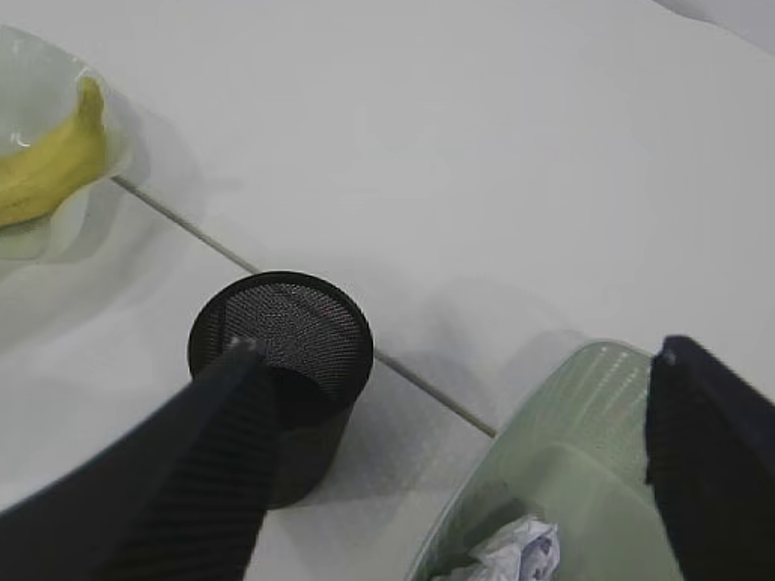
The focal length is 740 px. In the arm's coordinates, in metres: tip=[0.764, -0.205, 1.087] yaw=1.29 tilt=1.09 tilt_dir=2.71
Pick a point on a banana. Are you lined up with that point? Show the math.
Banana: pixel (42, 166)
Where the gripper would land, going straight down: below the image
Gap right in the image: about -0.166 m
Gap up in the image: about 0.235 m
Image right, in the arm's axes = (cos(yaw), sin(yaw)) = (cos(1.29), sin(1.29)) = (0.277, 0.961)
Image up, in the arm's axes = (-sin(yaw), cos(yaw)) = (-0.961, 0.277)
Move = gap right * image right + gap up * image up = -0.166 * (0.277, 0.961) + 0.235 * (-0.961, 0.277) = (-0.272, -0.094) m
Goal = tip + move = (0.764, -0.205) + (-0.272, -0.094) = (0.492, -0.299) m
Distance to move = sqrt((-0.272)^2 + (-0.094)^2) = 0.288 m
Lined up (within 0.02 m)? 0.288 >= 0.02, so no
